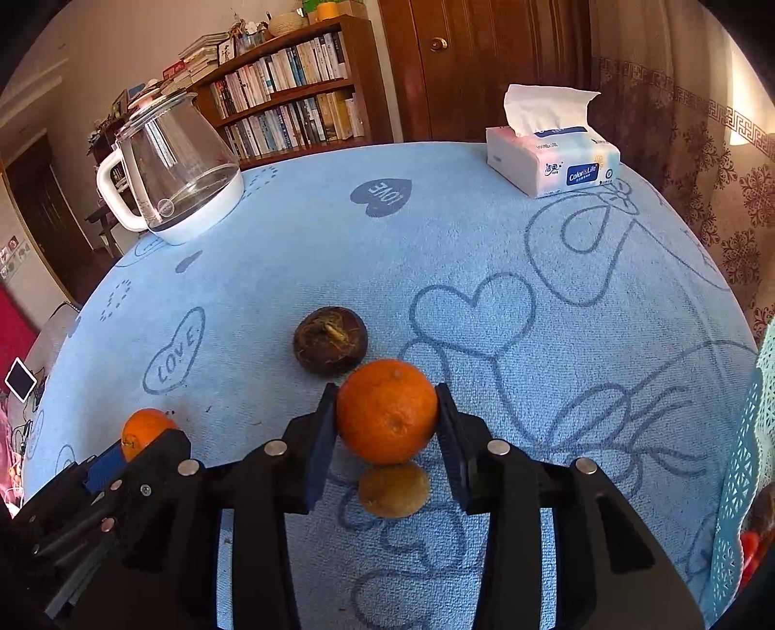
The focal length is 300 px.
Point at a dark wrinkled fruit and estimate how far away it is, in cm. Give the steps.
Pixel: (332, 338)
Edge pixels: (293, 340), (367, 340)
Size in the image = 367 - 293 = 74 px
True size ≈ 4.0 cm
Depth = focal length × true size / size in the image = 300 × 4.0 / 74 = 16.2 cm
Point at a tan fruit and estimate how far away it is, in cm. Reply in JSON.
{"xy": [388, 491], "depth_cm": 9.9}
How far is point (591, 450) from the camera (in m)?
0.105
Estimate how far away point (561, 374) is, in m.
0.133
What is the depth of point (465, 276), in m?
0.185
